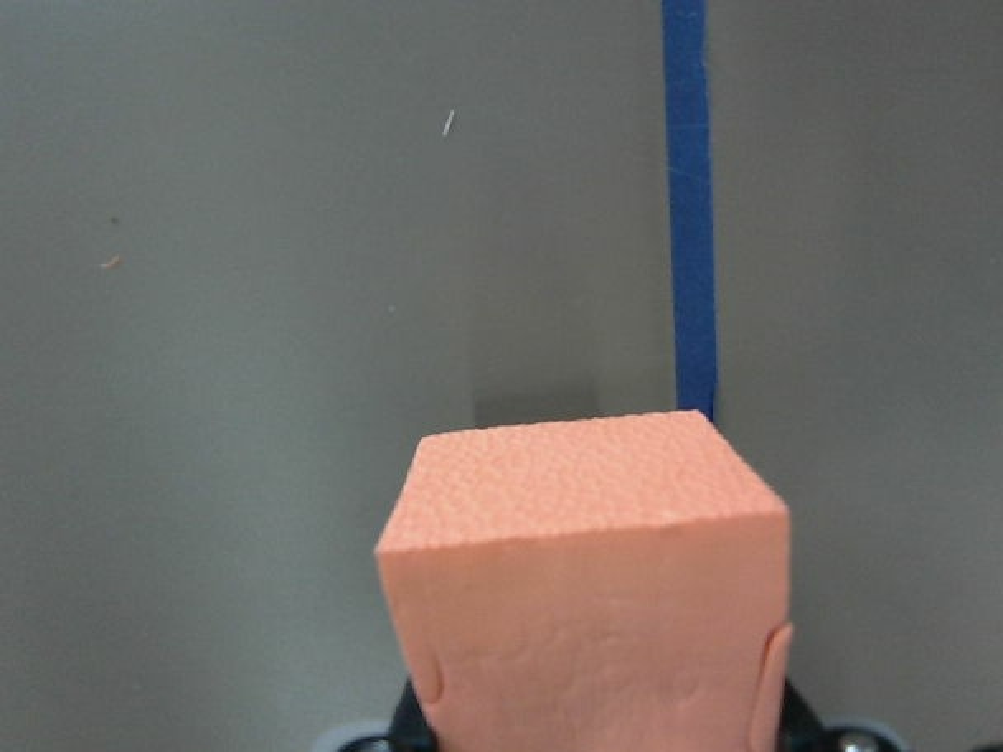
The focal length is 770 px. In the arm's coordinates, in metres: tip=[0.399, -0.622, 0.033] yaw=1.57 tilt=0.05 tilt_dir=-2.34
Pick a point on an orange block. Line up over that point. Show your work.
Orange block: pixel (584, 573)
Going straight down, the gripper lands at: (588, 674)
Error right in the image ≈ -0.001 m
Error up in the image ≈ 0.035 m
Image right, in the arm's axes = (cos(yaw), sin(yaw)) = (cos(1.57), sin(1.57)) = (0.001, 1.000)
Image up, in the arm's axes = (-sin(yaw), cos(yaw)) = (-1.000, 0.001)
Move = error right * image right + error up * image up = -0.001 * (0.001, 1.000) + 0.035 * (-1.000, 0.001) = (-0.035, -0.001) m
Goal = tip + move = (0.399, -0.622) + (-0.035, -0.001) = (0.364, -0.623) m
Length of the move = sqrt((-0.035)^2 + (-0.001)^2) = 0.035 m
Lined up to begin with (within 0.02 m)? 0.035 >= 0.02, so no
